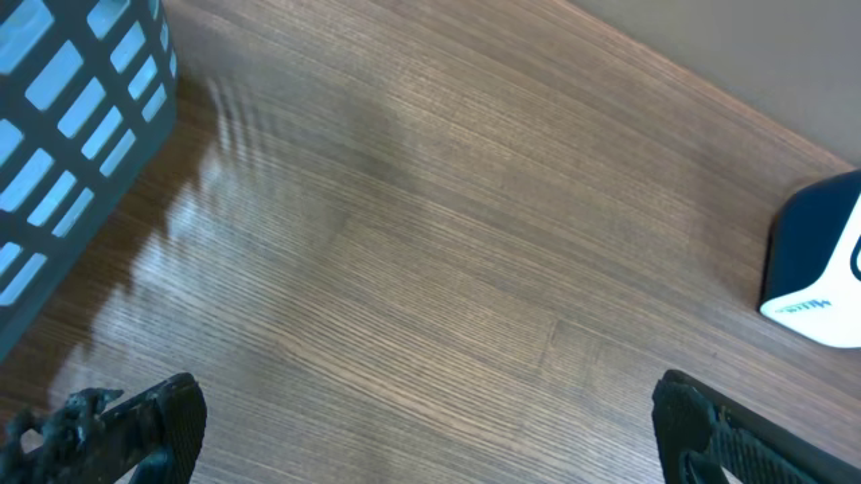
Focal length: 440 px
The lateral offset of the white barcode scanner from the gripper fingertips is 27.4 centimetres to the right.
Depth-wise, along the approach, the white barcode scanner lies in front of the fingers by 19.7 centimetres.
